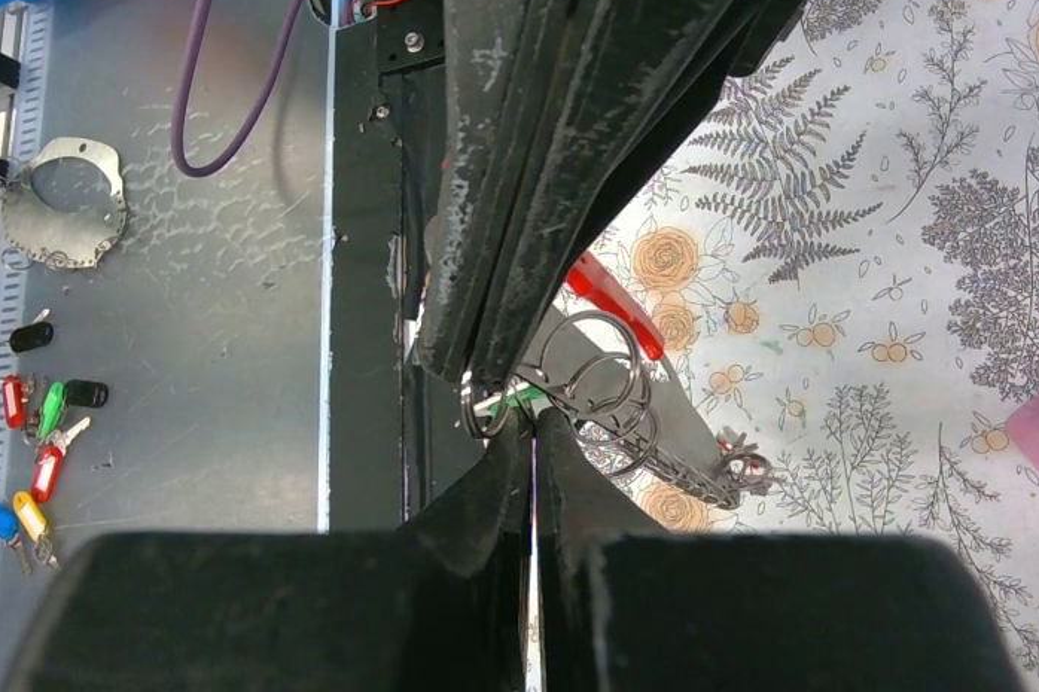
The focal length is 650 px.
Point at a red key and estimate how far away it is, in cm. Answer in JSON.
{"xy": [14, 387], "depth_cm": 56.3}
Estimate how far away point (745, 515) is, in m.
0.35
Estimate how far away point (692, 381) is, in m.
0.37
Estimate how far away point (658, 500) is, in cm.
36.7
